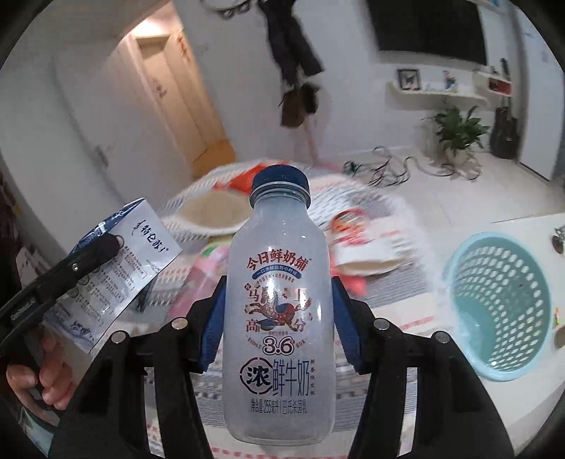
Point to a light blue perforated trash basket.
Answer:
(501, 311)

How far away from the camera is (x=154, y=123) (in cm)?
181.5

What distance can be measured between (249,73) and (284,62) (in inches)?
22.72

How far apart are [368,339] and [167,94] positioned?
3321 mm

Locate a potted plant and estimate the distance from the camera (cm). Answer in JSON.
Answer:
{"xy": [455, 131], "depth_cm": 107.8}

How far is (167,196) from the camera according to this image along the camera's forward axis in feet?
6.665

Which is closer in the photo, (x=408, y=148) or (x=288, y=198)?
(x=288, y=198)

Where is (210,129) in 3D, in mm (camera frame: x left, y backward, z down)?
(1134, -3067, -1587)

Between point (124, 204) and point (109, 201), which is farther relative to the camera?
point (124, 204)

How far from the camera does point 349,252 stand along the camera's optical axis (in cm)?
19.8

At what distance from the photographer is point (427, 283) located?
8.01 inches

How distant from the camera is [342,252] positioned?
198 mm

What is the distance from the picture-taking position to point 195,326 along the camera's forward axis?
0.071m

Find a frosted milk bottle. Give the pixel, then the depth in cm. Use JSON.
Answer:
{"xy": [279, 335], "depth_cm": 7.7}

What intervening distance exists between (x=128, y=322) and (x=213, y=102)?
180.5 centimetres

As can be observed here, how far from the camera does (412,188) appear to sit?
52.12 inches

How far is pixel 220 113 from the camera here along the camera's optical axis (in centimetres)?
161.9

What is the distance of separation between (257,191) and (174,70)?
140.17 inches

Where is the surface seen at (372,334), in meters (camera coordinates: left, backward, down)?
(-0.032, -0.067, 0.038)

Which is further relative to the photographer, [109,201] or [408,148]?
[408,148]
